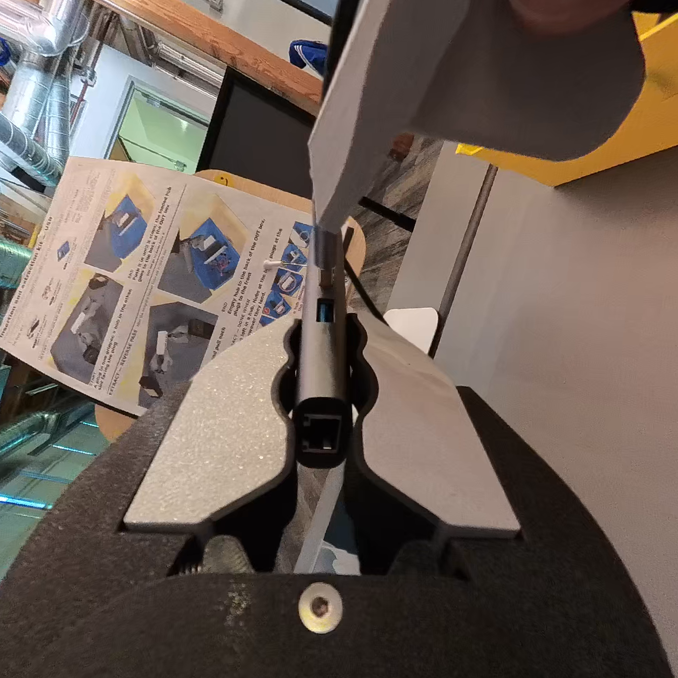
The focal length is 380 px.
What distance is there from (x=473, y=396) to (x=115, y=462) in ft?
0.26

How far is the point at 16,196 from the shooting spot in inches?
94.63

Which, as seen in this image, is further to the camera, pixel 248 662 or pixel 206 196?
pixel 206 196

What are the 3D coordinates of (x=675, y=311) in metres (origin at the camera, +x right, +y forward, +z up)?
(0.205, 0.238, 0.016)

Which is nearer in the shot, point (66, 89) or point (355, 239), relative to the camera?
point (355, 239)

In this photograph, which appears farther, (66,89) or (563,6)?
(66,89)

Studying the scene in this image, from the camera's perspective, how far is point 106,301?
436 millimetres

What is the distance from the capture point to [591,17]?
66 millimetres

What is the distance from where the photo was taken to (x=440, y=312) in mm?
474

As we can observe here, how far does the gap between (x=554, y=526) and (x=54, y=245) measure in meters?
0.62

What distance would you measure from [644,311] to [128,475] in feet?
1.00

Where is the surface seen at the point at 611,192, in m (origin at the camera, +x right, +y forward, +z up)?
(0.216, 0.309, 0.116)

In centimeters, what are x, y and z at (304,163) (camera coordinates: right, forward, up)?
(-8.7, 92.4, 42.7)

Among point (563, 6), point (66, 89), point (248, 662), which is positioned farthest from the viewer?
point (66, 89)

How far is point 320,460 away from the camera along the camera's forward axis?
9.4 cm

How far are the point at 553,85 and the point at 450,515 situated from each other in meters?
0.08

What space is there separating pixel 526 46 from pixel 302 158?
93.5cm

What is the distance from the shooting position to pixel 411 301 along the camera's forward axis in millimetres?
551

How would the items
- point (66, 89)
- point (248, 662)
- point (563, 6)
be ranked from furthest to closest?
point (66, 89) > point (563, 6) > point (248, 662)

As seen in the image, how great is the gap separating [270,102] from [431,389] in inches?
37.18

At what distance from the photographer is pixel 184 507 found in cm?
6.4

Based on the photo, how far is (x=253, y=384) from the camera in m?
0.09

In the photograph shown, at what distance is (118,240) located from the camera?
0.45 meters
